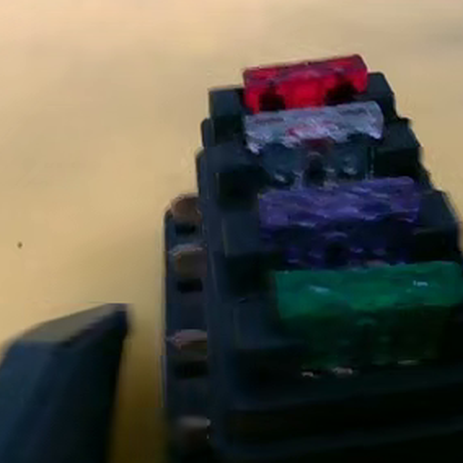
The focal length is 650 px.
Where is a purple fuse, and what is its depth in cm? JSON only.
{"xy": [362, 220], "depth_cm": 7.9}
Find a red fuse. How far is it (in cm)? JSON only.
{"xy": [318, 82], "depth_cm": 10.8}
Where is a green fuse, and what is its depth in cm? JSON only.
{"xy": [369, 317], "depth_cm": 7.0}
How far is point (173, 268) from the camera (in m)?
0.11
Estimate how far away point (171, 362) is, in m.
0.09
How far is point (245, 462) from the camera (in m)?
0.07
